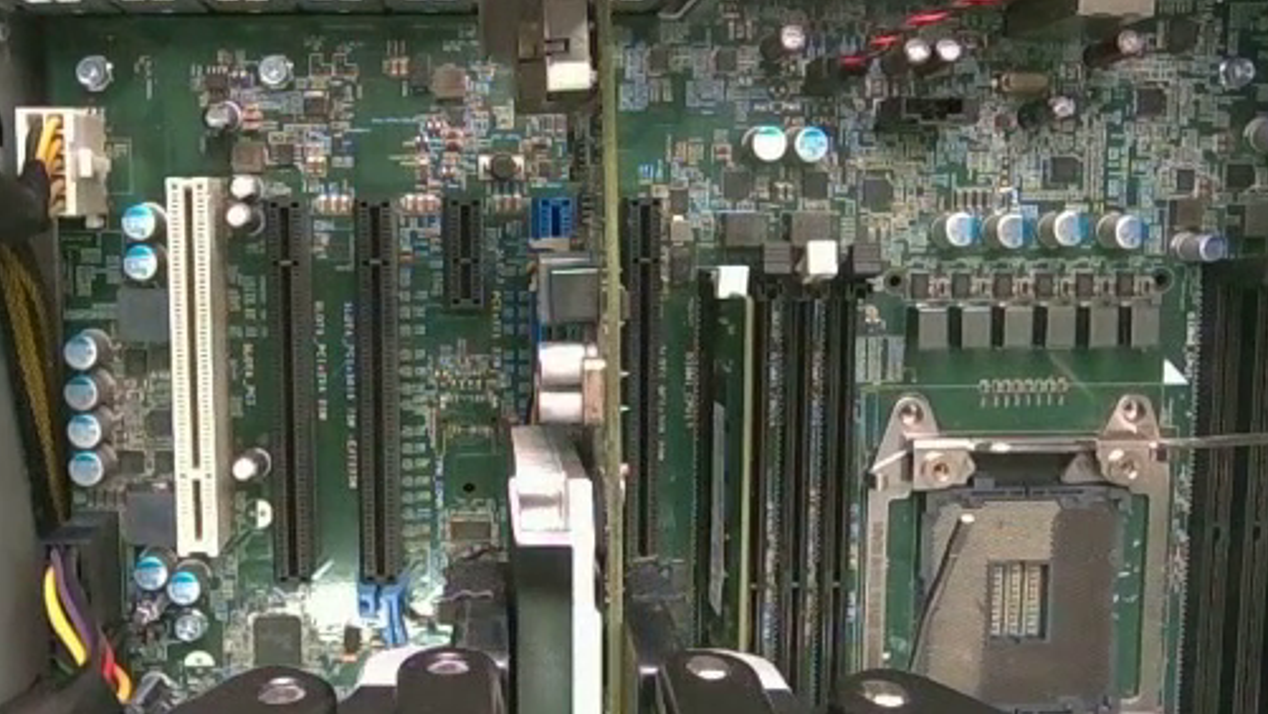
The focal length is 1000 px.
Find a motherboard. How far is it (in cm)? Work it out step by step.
Position in the image: (914, 277)
Edges: (69, 367), (1198, 367)
Size in pixels = 1198 − 69 = 1129 px
True size ≈ 27.1 cm
Distance = focal length × true size / size in pixels = 1000 × 27.1 / 1129 = 24.0 cm
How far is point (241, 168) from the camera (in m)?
0.231
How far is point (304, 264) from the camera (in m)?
0.232
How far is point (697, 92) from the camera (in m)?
0.234
